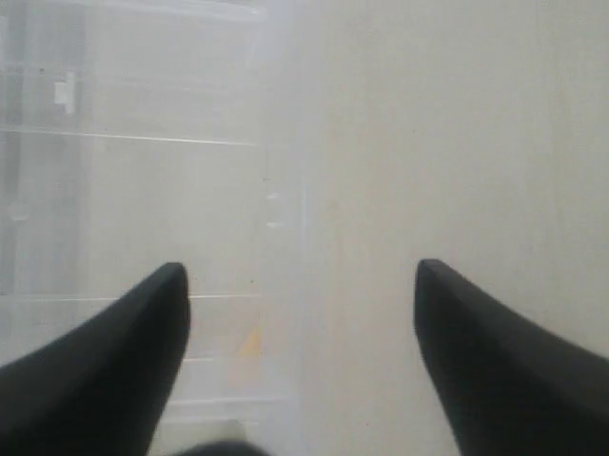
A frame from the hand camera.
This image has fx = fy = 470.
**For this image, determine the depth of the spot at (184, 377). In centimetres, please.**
It's 32.5 centimetres away.

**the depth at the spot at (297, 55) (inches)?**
Roughly 14.0 inches from the viewpoint.

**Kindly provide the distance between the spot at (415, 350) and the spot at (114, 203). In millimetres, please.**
Approximately 237 millimetres.

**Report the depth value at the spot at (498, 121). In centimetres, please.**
It's 34.8 centimetres away.

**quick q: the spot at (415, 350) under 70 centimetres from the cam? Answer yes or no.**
Yes

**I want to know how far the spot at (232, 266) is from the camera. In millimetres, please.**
335 millimetres.

